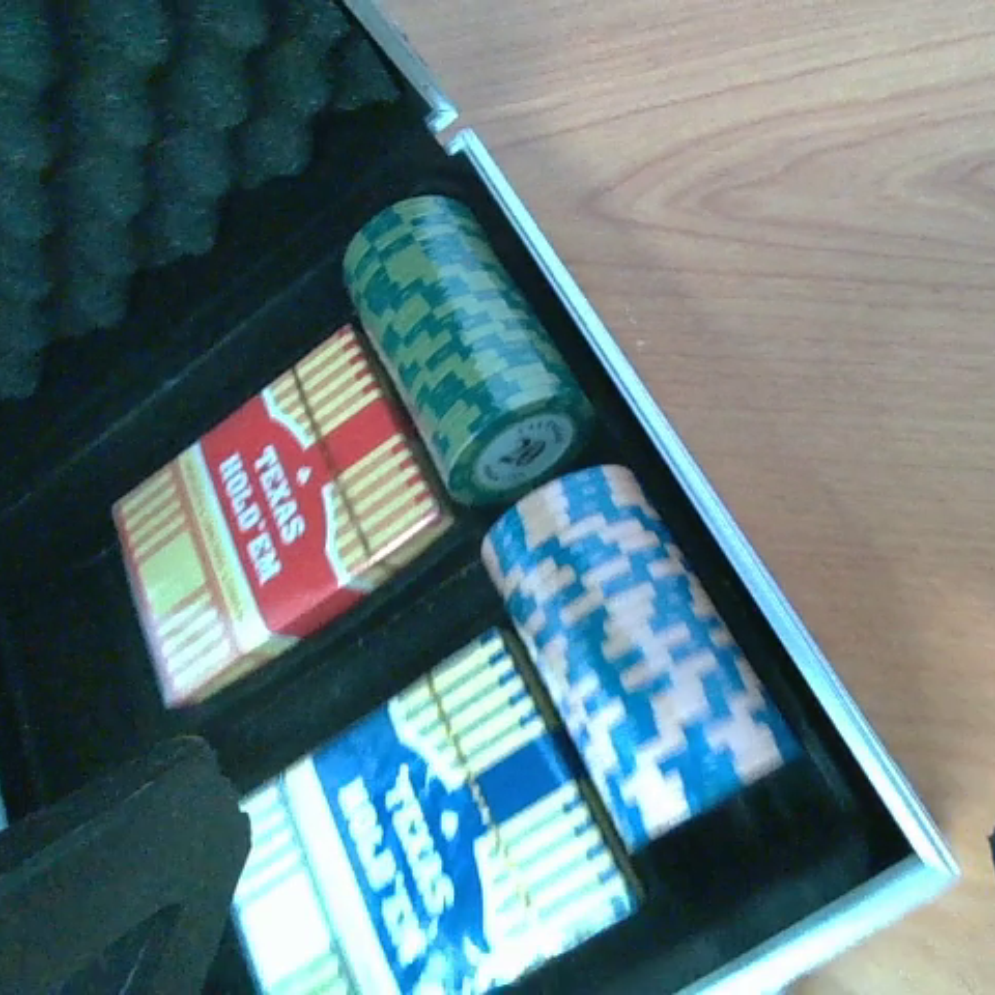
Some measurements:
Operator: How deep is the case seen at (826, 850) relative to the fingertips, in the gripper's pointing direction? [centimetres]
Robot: It's 3.5 cm.
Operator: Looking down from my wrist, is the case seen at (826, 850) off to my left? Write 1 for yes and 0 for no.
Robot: 0
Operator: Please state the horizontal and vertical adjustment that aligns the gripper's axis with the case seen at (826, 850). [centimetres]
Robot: Move the gripper 3.9 cm to the right and 5.1 cm down.
